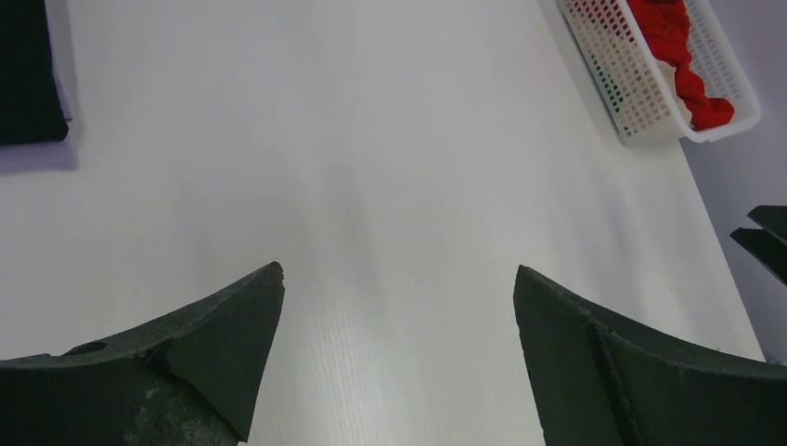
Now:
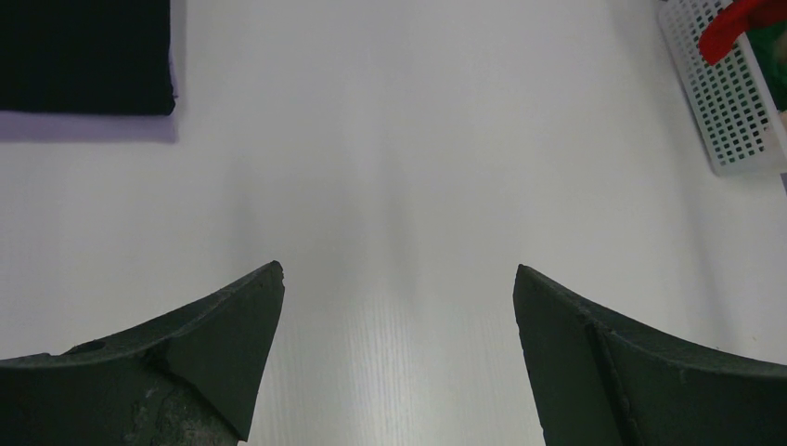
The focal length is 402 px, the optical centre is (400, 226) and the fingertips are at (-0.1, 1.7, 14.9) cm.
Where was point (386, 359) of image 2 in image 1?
[332, 360]
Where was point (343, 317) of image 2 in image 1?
[286, 325]
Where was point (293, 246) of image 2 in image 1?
[245, 256]
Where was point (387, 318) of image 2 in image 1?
[333, 321]
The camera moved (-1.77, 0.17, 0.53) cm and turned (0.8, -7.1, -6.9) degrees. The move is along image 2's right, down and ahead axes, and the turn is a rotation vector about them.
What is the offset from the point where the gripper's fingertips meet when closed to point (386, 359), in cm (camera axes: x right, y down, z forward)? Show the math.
In image 1: (332, 360)
Lens distortion: small
Corrected for the turn = (332, 360) rotated by (-0.8, 7.1, 6.9) degrees = (366, 358)
Parallax in x = 366 - 386 = -20 px
Pixels from centre = 366 - 400 = -34 px
Depth = (focal length * move right - pixels from centre * move ahead) / parallax = (402 * (-1.77) - (-34) * 0.53) / (-20) = (-711.54 - (-18.02)) / (-20) = -693.52 / (-20) = 34.7 cm
Right of the camera = (x - centre x) * depth / focal length = (386 - 400) * 34.7 / 402 = -1.2 cm
Down from the camera = (y - centre y) * depth / focal length = (359 - 226) * 34.7 / 402 = 11.5 cm
Offset = (right, down, depth) - fingertips = (-1.2, 11.5, 34.7) - (-0.1, 1.7, 14.9) = (-1.1, 9.8, 19.8) cm
Is that point where the fingertips would close? no
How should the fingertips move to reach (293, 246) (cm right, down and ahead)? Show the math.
In image 1: (245, 256)
Lens distortion: small
Corrected for the turn = (245, 256) rotated by (-0.8, 7.1, 6.9) degrees = (297, 245)
Parallax in x = 297 - 293 = 4 px, too small to triangulate
Depth ≈ 34.5 cm
Right of the camera = (x - centre x) * depth / focal length = (293 - 400) * 34.5 / 402 = -9.2 cm
Down from the camera = (y - centre y) * depth / focal length = (246 - 226) * 34.5 / 402 = 1.7 cm
Offset = (right, down, depth) - fingertips = (-9.2, 1.7, 34.5) - (-0.1, 1.7, 14.9) = (-9.1, 0.0, 19.6) cm
Is that point where the fingertips would close? no
